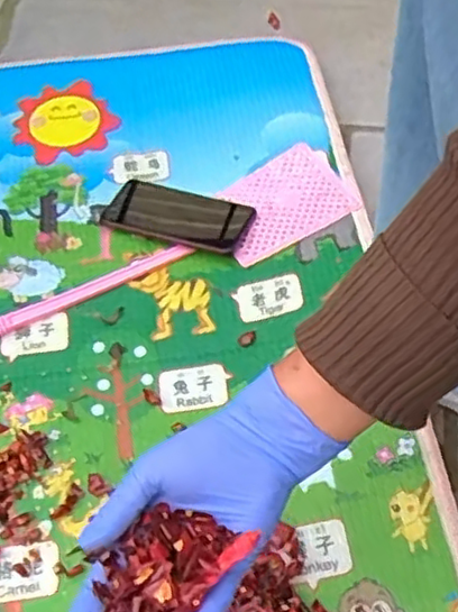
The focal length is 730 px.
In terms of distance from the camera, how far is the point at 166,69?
1.030m

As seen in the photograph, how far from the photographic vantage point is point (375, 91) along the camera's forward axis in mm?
988

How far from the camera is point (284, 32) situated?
3.555ft

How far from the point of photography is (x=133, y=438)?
26.82 inches

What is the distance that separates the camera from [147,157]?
925 millimetres

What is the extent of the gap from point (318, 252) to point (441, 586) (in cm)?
36.6

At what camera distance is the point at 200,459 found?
41.5 centimetres

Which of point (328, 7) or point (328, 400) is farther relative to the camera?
point (328, 7)

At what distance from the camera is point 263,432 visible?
1.373 ft

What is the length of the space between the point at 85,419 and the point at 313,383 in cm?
35.2

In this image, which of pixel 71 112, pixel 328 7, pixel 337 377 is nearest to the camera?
pixel 337 377

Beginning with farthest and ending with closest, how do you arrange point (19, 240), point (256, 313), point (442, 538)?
point (19, 240) → point (256, 313) → point (442, 538)

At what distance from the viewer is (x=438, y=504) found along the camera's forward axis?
590 mm

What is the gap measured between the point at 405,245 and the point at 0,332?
50.5cm

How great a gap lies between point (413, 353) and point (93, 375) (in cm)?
42.8

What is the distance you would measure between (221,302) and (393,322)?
407mm

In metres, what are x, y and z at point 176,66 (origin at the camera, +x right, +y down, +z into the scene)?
(-0.068, -0.316, 1.033)

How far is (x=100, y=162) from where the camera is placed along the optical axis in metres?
0.927

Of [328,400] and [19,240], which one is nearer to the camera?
[328,400]

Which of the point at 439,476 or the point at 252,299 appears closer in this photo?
the point at 439,476

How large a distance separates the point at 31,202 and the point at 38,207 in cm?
1.0

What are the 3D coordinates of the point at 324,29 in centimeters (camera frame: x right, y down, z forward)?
(13.9, -38.8, 109.1)

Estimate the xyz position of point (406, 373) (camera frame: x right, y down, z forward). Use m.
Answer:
(0.094, 0.036, 0.380)
